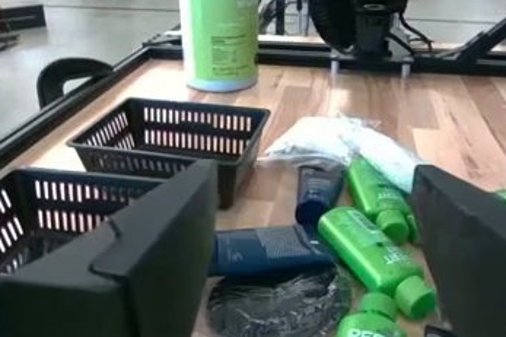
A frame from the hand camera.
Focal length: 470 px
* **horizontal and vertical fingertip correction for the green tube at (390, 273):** right 64 millimetres; down 148 millimetres
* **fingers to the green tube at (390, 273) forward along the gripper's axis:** 155 millimetres
